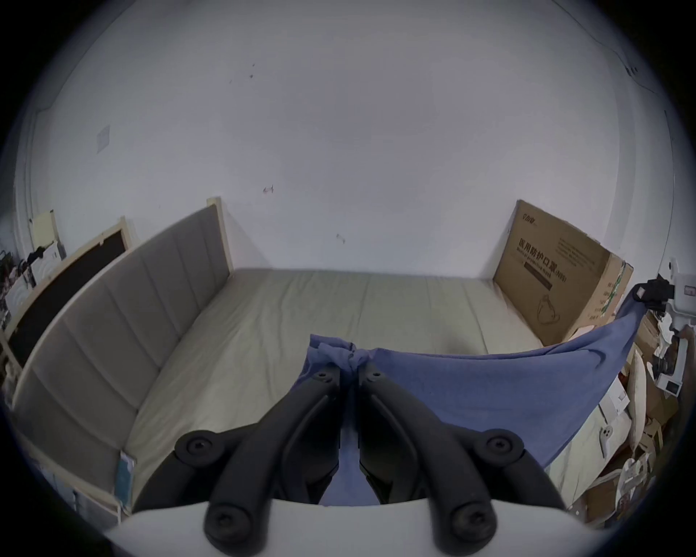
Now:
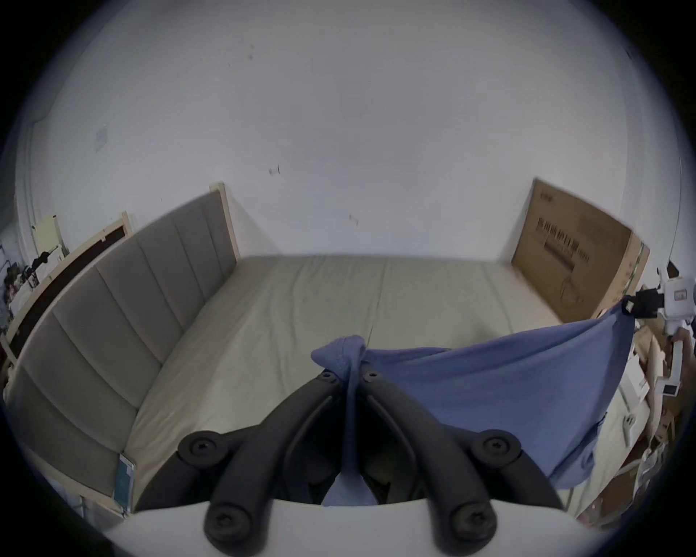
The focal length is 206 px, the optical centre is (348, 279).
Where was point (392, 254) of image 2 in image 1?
[376, 271]
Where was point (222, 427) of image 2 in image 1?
[217, 427]
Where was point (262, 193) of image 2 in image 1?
[256, 209]
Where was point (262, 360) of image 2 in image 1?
[253, 368]
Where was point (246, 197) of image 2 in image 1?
[240, 212]
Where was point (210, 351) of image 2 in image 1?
[205, 358]
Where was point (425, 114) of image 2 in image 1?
[412, 138]
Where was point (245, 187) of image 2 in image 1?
[239, 203]
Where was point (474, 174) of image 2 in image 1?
[457, 196]
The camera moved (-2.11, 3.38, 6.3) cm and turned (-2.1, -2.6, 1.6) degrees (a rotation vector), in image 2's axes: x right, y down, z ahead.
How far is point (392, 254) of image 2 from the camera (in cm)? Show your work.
In image 1: (376, 271)
Lens distortion: small
Without the rotation = (376, 271) rotated by (2.1, 2.6, -1.6) degrees = (385, 262)
Parallax in y = 262 - 254 = 8 px, too small to triangulate
Depth ≈ 94.8 cm
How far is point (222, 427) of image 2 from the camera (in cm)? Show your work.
In image 1: (217, 427)
Lens distortion: too large to triangulate
Depth ≈ 31.7 cm
